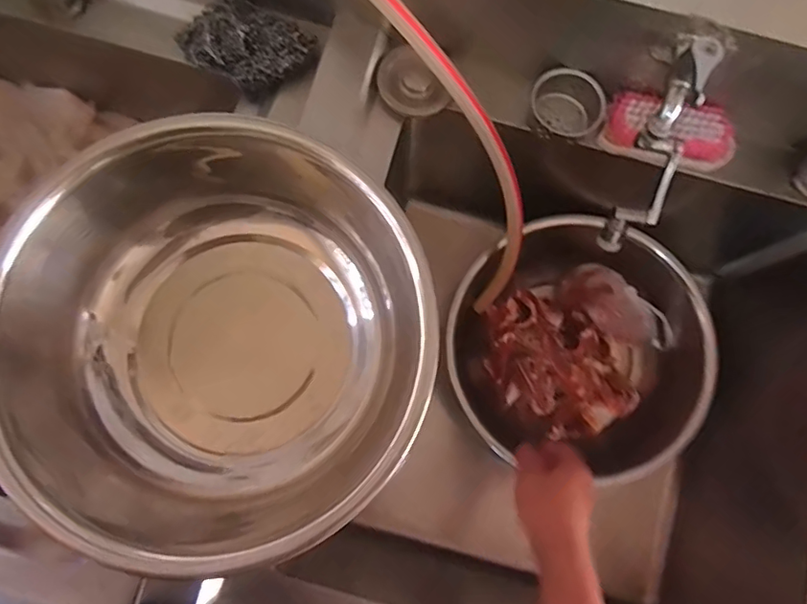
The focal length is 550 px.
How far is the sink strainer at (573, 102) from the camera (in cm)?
59.2
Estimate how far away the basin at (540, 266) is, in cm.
77.8
